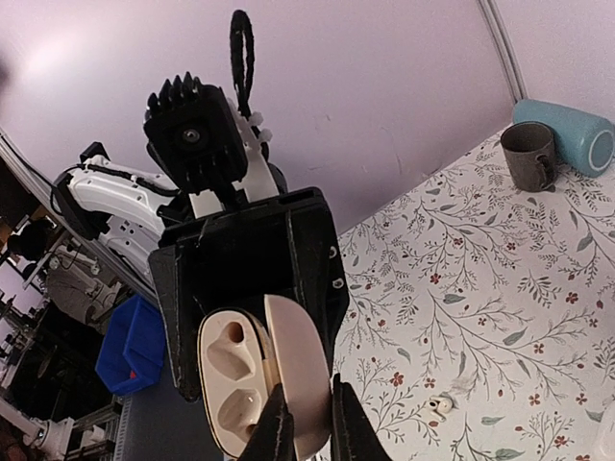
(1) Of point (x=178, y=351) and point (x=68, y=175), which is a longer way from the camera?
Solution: point (x=68, y=175)
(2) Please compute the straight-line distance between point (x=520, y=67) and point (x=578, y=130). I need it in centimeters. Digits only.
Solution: 31.6
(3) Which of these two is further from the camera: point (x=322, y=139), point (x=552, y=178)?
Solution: point (x=322, y=139)
